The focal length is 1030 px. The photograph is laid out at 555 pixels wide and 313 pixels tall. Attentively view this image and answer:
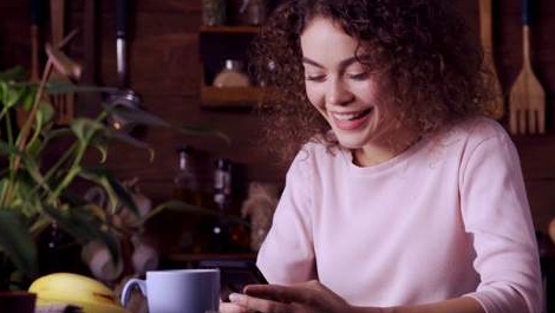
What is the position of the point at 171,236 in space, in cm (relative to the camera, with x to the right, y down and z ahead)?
(-33, 25, 327)

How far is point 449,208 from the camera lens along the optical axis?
1.77 m

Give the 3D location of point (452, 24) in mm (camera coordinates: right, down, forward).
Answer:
(319, -241, 1867)

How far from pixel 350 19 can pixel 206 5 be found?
1583 mm

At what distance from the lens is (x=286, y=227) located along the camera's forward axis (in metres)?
1.93

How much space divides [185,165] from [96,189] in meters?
0.28

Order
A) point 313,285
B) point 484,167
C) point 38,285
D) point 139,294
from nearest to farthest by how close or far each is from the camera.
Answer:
point 38,285
point 313,285
point 484,167
point 139,294

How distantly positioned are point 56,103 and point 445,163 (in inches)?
69.6

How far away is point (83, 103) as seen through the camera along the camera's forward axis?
321 cm

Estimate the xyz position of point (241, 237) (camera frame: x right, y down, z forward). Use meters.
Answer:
(-0.11, 0.25, 3.21)

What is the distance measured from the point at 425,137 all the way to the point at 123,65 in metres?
1.62

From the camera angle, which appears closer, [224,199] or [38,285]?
[38,285]

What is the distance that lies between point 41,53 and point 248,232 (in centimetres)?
86

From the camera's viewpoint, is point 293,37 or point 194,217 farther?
point 194,217

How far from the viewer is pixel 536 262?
1598mm

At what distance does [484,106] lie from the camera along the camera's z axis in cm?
192

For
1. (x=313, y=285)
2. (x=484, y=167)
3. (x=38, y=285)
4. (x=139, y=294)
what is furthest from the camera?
(x=139, y=294)

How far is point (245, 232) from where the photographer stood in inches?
127

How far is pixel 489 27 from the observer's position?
333cm

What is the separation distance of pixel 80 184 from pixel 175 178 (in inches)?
11.7

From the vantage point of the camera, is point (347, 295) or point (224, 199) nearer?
point (347, 295)

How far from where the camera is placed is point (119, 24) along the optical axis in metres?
3.23

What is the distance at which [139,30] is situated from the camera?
330 cm
